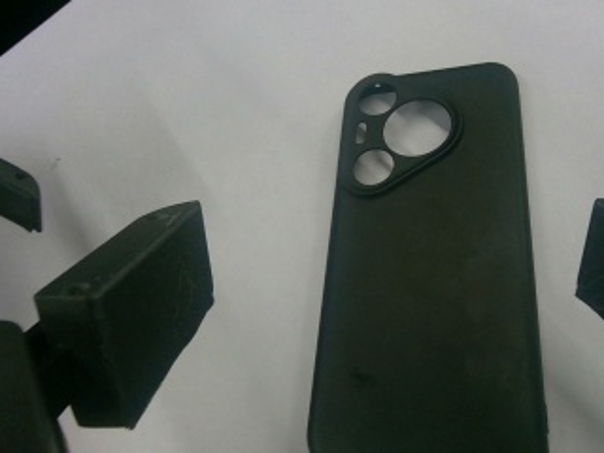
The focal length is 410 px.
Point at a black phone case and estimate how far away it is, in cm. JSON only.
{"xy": [429, 387], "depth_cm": 13.5}
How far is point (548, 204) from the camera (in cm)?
15.7
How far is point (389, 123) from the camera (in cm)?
19.3
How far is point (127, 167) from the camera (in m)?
0.233
